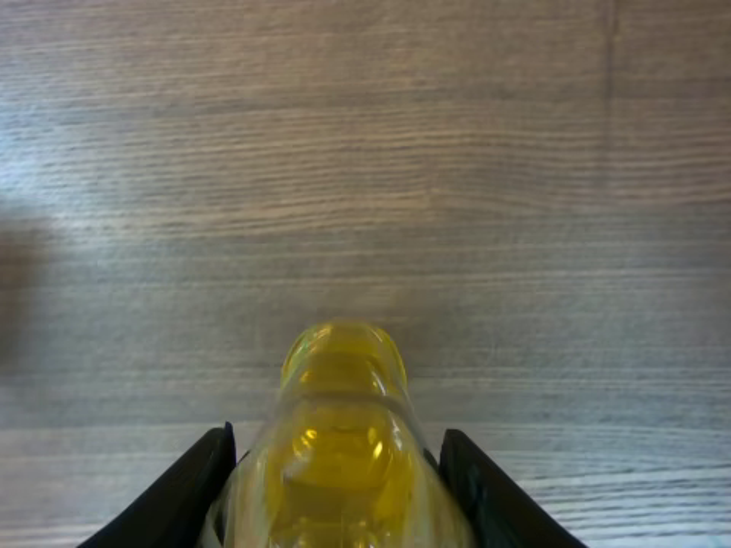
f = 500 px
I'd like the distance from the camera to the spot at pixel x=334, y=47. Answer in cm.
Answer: 20.6 cm
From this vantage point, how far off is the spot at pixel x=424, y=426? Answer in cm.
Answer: 22.3 cm
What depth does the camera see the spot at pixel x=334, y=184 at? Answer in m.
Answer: 0.211 m
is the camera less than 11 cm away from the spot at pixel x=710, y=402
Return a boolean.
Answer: false
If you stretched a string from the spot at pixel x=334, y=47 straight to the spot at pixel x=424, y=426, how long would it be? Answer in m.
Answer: 0.169 m
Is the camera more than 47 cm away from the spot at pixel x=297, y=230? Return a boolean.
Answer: false
